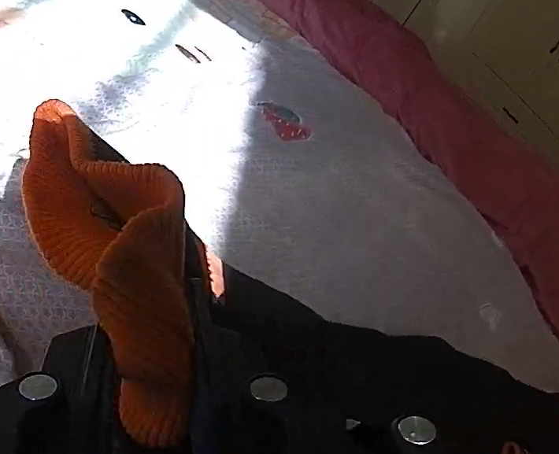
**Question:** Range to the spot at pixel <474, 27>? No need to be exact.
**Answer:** Around 236 cm.

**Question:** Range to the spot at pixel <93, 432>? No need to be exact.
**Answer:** Around 7 cm.

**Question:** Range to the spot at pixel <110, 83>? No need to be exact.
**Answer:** Around 30 cm.

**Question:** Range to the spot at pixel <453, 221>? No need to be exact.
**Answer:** Around 54 cm.

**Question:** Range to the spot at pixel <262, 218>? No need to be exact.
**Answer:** Around 30 cm.

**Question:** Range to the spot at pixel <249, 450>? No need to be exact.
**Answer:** Around 7 cm.

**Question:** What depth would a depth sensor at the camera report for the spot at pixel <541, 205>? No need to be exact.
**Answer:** Approximately 66 cm.

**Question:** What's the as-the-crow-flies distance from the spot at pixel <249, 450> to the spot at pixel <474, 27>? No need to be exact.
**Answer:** About 276 cm.

